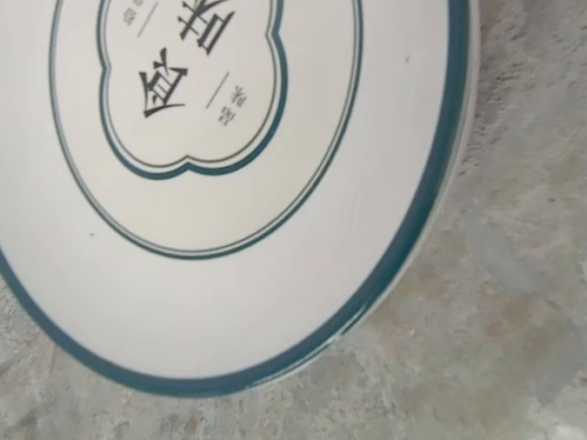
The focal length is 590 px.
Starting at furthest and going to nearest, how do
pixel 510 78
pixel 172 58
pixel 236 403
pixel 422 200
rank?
pixel 236 403, pixel 172 58, pixel 510 78, pixel 422 200

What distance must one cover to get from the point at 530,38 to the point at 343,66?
5.3 centimetres

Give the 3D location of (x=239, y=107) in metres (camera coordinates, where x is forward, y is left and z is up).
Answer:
(0.174, 0.017, 0.032)

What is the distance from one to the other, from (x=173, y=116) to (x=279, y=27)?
0.145 ft

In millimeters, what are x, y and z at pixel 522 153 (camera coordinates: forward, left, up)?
(161, -63, 18)

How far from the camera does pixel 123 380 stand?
0.583 ft

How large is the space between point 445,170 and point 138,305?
0.105 meters

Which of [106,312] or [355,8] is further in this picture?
[106,312]

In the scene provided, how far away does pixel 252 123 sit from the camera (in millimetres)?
172

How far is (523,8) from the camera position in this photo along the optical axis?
0.516 ft

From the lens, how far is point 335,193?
6.14 inches

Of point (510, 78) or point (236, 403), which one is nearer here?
point (510, 78)

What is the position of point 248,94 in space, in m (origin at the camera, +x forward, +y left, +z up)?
(0.173, 0.014, 0.036)

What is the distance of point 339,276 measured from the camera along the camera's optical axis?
0.151 m

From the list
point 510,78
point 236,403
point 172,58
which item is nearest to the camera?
point 510,78

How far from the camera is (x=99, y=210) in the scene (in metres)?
0.201

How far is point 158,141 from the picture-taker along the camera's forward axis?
188 mm

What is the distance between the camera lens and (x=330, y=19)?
15.7 centimetres

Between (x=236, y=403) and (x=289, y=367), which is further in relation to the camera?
(x=236, y=403)

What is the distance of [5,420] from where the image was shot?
26.8 centimetres

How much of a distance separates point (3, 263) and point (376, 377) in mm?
130

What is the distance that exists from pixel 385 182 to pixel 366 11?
1.66 inches

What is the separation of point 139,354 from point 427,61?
0.115 meters
